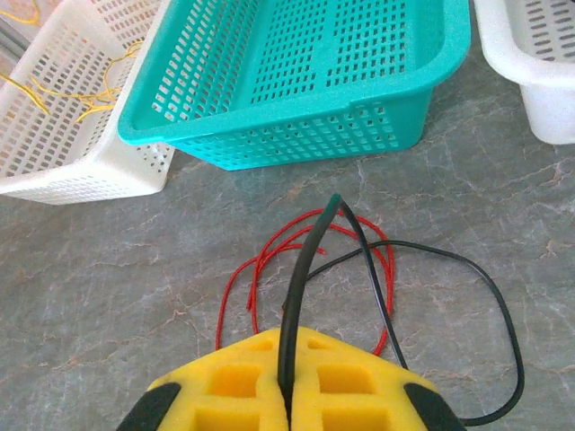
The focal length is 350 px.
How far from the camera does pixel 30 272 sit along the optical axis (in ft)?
1.411

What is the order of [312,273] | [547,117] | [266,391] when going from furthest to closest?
[312,273] > [547,117] > [266,391]

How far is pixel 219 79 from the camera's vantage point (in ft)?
1.250

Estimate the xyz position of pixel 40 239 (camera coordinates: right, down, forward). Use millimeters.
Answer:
(-326, 35, 453)

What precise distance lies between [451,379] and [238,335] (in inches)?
6.06

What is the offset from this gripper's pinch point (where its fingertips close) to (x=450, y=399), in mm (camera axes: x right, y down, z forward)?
(93, 74, 110)

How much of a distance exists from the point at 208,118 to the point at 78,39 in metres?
0.433

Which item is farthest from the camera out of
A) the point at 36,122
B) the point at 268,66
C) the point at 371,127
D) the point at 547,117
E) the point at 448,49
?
the point at 36,122

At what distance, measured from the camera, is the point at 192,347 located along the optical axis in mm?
289

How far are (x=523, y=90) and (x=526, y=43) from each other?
0.358ft

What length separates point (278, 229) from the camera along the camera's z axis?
30.7 centimetres

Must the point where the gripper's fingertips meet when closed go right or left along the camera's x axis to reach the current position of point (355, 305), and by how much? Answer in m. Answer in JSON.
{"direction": "right", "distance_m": 0.045}

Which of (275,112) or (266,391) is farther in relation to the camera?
(275,112)

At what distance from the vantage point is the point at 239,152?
30.4 centimetres

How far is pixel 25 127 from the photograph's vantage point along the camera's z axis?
45.2 cm

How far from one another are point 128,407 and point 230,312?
0.381 ft

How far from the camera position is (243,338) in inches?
10.82

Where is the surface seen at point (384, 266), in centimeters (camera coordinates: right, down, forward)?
(6.6, 3.8, 24.7)

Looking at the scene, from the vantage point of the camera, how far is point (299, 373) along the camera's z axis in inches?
2.67

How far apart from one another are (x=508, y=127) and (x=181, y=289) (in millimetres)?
302

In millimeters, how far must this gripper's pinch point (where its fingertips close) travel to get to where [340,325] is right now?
165

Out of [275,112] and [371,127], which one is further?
[371,127]

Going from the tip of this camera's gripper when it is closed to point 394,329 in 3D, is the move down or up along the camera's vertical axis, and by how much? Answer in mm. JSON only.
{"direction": "down", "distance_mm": 43}

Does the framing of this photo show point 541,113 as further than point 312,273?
No

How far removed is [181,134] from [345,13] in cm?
26.9

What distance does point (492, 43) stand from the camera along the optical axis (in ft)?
0.567

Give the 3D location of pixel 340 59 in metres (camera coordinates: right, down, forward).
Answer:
(0.052, -0.161, 0.368)
